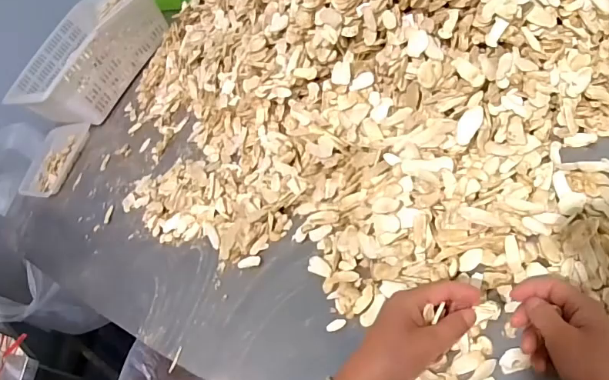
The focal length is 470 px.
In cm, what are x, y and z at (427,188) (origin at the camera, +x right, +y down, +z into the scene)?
(13.4, -0.3, 50.8)

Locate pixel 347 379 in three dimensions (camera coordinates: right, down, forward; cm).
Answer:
(3.2, 15.1, 35.6)

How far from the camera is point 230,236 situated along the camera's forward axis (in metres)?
0.64

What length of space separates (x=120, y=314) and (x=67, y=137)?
76.1cm

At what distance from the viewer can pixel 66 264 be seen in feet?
3.03

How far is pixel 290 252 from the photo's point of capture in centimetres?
59.0

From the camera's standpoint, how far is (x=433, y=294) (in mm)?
385

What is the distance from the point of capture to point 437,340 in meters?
0.36

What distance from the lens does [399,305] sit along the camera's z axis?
0.38 m

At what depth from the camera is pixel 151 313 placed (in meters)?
0.67

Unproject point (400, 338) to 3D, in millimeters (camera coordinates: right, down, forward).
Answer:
(76, 118, 357)

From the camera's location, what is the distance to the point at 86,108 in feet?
3.67

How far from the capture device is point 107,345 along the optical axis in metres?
1.98
